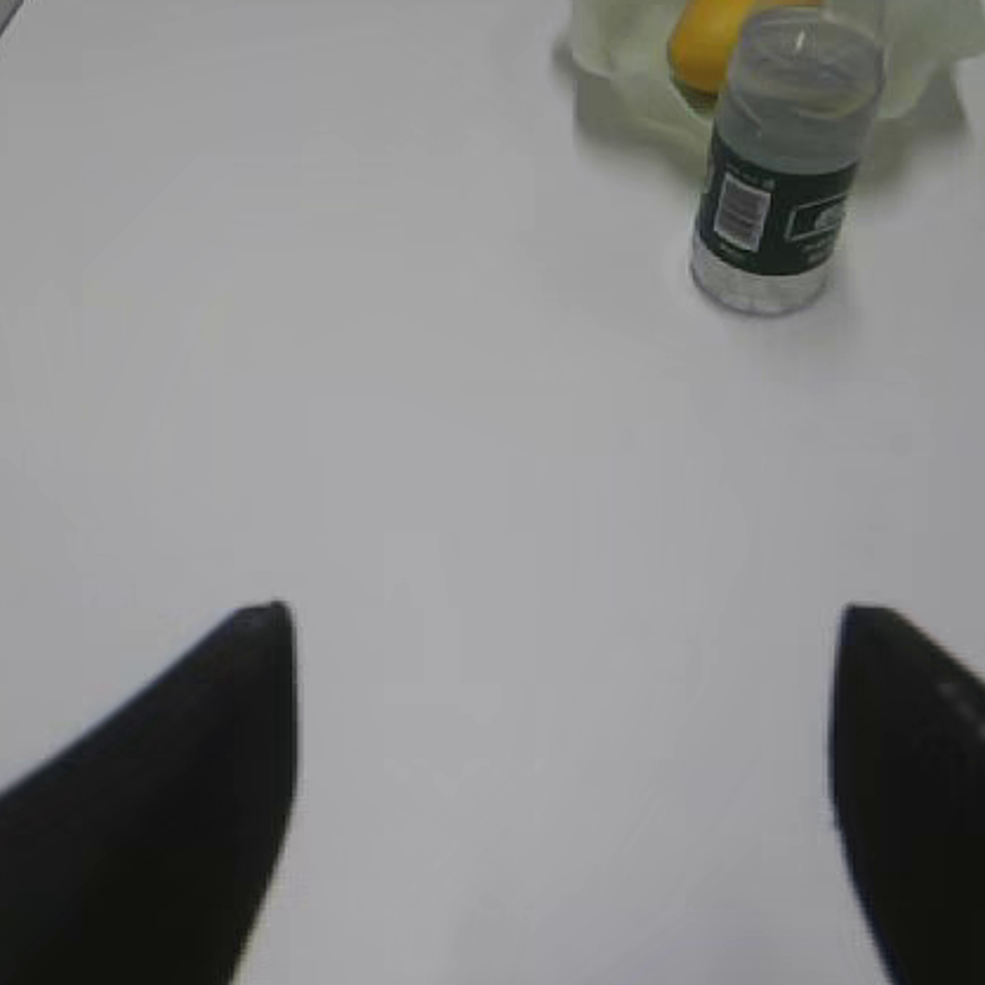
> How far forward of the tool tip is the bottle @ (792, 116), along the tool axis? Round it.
0.32 metres
